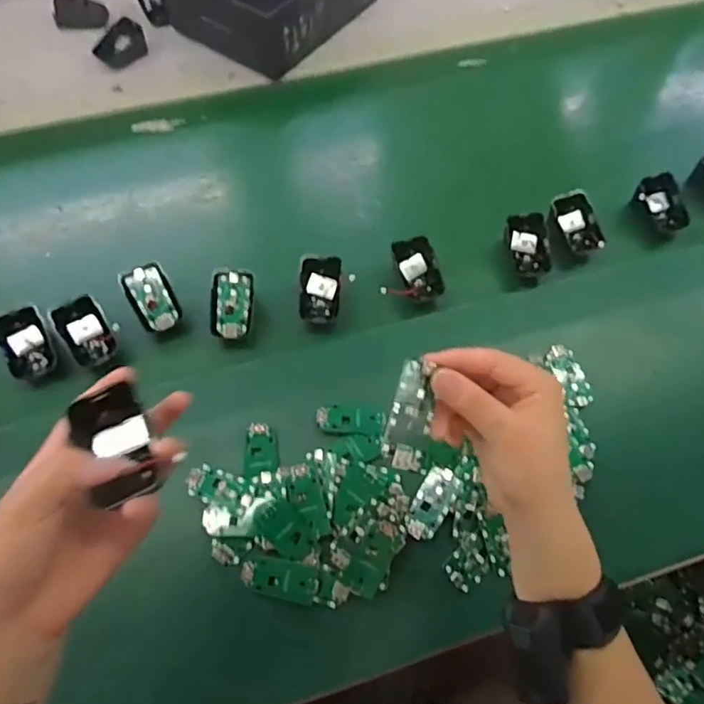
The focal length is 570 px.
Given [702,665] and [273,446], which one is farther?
[702,665]

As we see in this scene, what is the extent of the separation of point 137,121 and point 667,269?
672 mm

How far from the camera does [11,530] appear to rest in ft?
0.943

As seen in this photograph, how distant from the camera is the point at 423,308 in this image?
605mm

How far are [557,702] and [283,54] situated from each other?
2.482ft

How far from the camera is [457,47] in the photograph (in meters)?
0.780

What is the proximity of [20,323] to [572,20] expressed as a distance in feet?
2.734

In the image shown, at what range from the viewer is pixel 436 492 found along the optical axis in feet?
1.649

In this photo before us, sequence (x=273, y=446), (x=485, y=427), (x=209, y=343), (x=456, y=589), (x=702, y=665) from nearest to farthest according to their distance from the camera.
(x=485, y=427) < (x=456, y=589) < (x=273, y=446) < (x=209, y=343) < (x=702, y=665)

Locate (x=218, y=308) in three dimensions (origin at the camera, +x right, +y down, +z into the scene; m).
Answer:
(-0.133, -0.043, 0.571)

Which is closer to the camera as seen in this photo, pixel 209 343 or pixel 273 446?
pixel 273 446

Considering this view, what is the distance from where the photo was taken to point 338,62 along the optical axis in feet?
2.585

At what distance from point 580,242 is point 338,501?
0.390 metres

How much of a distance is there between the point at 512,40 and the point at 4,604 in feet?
2.846

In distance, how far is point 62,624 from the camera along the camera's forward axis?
310 mm

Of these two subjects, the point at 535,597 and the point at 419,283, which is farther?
the point at 419,283

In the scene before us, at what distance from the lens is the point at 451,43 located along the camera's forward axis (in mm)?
808

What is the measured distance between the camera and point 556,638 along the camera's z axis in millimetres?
335

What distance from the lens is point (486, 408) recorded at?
33.1 cm

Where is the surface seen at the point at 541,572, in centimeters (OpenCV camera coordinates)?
(12.1, 14.1, 35.6)

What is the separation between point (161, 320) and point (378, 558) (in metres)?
0.314

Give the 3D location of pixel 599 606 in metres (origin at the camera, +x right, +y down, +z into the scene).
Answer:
(0.157, 0.162, 0.351)

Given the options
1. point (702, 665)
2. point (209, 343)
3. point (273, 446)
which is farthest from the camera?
point (702, 665)
